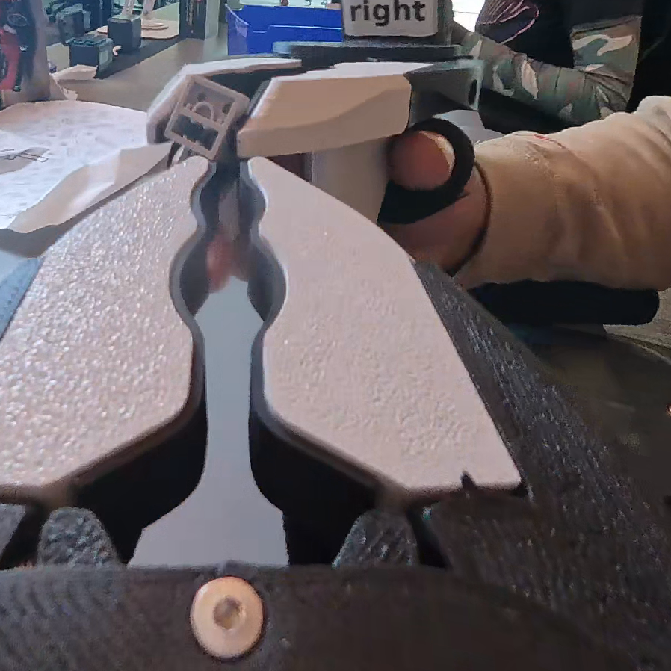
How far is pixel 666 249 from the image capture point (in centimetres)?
38.2

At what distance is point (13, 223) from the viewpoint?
1.186ft

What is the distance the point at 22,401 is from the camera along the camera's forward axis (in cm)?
7.0

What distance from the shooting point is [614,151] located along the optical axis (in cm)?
36.7

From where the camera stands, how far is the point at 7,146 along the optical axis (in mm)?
474

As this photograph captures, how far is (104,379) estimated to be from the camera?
75mm

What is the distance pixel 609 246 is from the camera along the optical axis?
0.366 metres

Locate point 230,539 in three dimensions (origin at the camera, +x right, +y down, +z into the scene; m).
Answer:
(-0.043, 0.074, 0.251)

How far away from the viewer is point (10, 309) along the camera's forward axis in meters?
0.080

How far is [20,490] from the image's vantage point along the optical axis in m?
0.063
